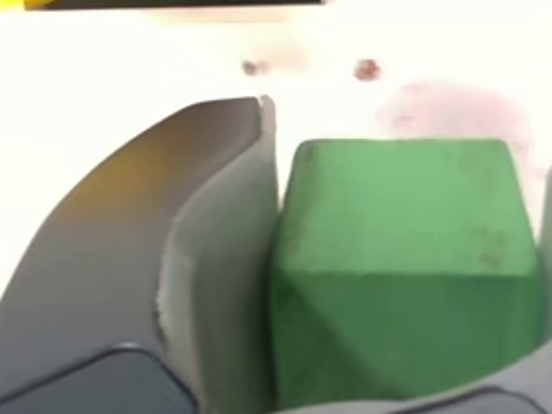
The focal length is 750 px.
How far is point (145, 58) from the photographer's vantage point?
0.25m

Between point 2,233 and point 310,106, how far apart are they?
0.13m

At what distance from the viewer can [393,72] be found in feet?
0.80

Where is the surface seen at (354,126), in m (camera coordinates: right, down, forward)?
(0.027, -0.028, 0.255)

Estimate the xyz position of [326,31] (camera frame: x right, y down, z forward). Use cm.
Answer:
(1.6, -5.6, 23.8)

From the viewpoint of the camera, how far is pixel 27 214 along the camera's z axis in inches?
11.17

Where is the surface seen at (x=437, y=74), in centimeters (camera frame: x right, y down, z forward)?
(5.3, -4.3, 24.3)

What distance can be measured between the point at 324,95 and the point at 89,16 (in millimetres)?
81

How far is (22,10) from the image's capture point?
0.24 metres

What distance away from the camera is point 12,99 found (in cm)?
25.9

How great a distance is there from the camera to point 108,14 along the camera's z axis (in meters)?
0.24

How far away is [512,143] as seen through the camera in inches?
10.00

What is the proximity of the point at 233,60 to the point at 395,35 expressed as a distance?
0.174 feet

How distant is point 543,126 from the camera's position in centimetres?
25.0

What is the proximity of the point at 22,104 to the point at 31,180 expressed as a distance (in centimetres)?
3.0

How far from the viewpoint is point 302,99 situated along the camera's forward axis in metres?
0.25
